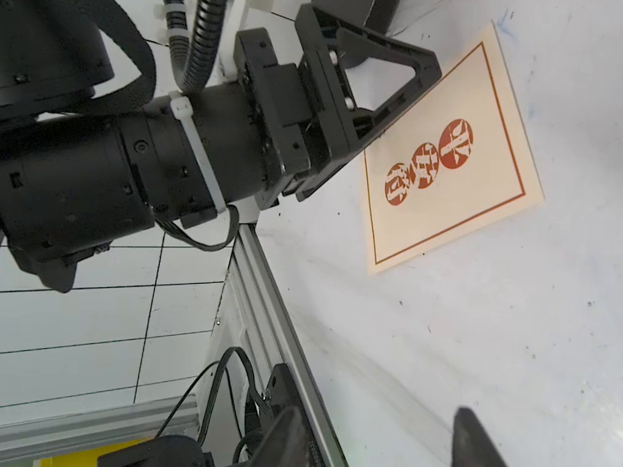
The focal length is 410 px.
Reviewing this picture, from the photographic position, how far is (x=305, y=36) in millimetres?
172

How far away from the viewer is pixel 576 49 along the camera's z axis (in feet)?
0.526

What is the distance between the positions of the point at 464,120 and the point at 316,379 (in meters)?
0.235

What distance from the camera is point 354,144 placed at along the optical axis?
170 millimetres

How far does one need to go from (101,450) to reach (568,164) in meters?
0.650

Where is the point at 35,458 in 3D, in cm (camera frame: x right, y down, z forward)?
(-32.6, 25.0, 58.4)

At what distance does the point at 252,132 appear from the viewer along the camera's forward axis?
19.5 centimetres

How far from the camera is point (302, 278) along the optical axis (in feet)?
1.288

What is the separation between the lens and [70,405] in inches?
23.56

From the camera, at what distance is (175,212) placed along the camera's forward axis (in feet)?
0.654

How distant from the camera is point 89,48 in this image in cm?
16.6

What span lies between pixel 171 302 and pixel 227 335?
0.268 feet

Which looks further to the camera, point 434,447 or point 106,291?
point 106,291

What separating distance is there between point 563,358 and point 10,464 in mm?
644

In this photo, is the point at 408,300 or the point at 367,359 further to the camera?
the point at 367,359

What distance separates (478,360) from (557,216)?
81mm

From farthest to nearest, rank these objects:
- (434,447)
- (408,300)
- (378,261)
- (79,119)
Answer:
(378,261) → (408,300) → (434,447) → (79,119)

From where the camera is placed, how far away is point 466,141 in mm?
218

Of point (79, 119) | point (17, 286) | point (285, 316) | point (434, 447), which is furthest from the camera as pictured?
point (17, 286)

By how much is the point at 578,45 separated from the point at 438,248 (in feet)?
0.399

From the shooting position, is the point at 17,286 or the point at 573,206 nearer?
the point at 573,206

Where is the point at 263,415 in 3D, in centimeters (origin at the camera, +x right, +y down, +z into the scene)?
(-3.9, 15.3, 40.2)

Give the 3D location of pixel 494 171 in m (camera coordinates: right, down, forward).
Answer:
(0.096, -0.030, 0.200)
